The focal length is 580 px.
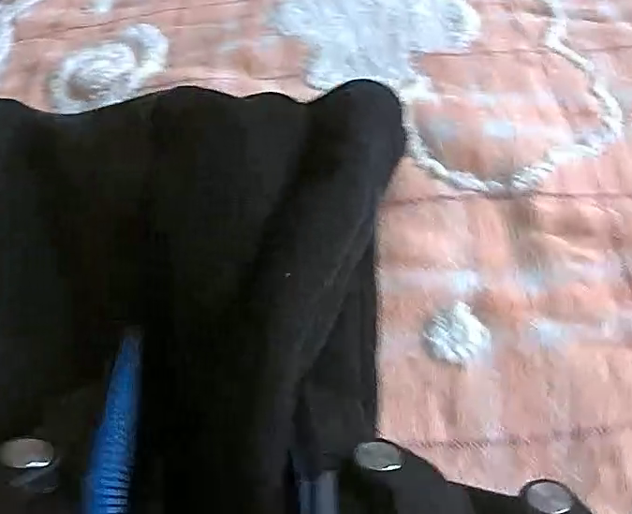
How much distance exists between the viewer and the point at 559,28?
0.716 ft

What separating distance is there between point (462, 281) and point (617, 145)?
80 mm

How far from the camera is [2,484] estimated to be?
6.6 centimetres

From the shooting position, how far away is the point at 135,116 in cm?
18.0

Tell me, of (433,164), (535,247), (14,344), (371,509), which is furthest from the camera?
(433,164)

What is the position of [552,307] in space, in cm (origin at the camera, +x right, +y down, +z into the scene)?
(6.7, 1.5, 15.2)

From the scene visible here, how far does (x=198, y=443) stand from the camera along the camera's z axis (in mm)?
111

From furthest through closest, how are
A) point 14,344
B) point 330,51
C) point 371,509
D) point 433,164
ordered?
point 330,51 → point 433,164 → point 14,344 → point 371,509

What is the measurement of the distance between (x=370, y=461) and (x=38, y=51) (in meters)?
0.296

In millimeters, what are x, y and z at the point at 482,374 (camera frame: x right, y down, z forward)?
(44, 31, 145)

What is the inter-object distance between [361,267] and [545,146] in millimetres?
83

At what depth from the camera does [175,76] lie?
0.787 feet

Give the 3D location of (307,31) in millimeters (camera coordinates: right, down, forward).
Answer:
(-1, -100, 243)

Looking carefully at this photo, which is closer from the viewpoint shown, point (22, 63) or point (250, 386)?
point (250, 386)

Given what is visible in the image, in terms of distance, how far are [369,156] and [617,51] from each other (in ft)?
0.435

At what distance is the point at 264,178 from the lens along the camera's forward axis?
15.0 centimetres

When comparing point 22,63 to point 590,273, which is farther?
point 22,63

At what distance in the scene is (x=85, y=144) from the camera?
0.175 meters

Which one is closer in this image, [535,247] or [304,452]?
[304,452]

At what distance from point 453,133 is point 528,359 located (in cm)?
8.4

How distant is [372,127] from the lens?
0.549 feet

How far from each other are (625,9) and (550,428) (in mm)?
193

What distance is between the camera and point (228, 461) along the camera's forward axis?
107 mm
